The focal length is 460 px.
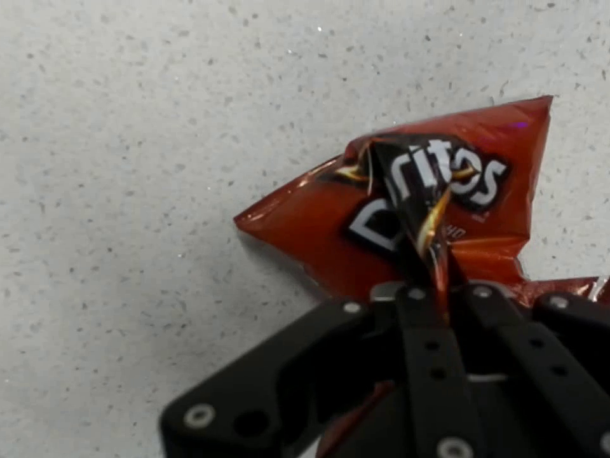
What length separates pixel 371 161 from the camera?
15.1 centimetres

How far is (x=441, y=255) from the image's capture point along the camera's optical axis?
137 mm

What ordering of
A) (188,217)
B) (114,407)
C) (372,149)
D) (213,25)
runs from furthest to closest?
(114,407)
(188,217)
(213,25)
(372,149)

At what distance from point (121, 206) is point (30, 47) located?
0.229 ft

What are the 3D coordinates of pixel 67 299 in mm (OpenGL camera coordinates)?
(-106, -32, -217)

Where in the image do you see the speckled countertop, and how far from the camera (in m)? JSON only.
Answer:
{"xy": [87, 158], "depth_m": 0.201}

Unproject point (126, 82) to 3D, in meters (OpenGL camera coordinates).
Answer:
(-0.072, 0.059, -0.193)

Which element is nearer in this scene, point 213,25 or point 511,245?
point 511,245

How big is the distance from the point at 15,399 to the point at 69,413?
0.025 metres

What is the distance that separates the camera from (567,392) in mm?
78

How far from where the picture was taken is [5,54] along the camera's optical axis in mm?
191

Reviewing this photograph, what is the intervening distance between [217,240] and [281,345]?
0.113 m

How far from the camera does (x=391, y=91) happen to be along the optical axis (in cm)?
19.1

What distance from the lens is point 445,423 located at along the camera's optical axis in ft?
0.237

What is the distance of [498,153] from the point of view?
0.152 m

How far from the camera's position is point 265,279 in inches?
8.42

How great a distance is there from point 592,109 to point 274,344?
0.575ft

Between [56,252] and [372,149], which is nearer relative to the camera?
[372,149]
